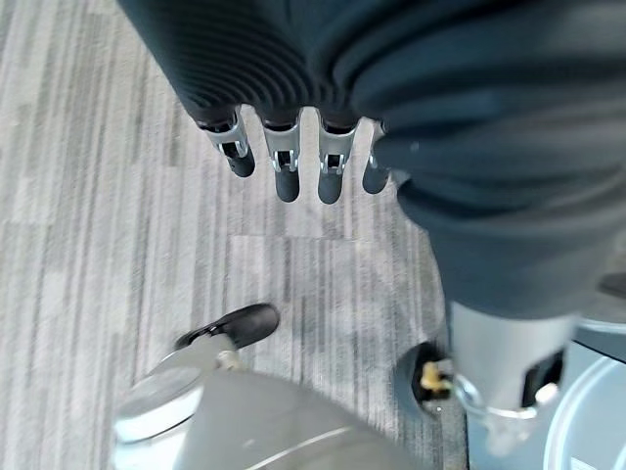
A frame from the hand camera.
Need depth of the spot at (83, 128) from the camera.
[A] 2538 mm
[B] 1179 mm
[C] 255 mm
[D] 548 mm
D
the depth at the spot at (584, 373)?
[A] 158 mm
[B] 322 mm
B
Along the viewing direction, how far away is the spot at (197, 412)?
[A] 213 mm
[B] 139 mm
A
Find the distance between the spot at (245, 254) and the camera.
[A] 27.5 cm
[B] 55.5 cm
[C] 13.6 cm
B
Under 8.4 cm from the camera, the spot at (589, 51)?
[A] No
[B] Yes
B
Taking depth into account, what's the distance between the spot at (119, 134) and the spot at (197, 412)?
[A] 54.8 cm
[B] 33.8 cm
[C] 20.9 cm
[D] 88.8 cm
A
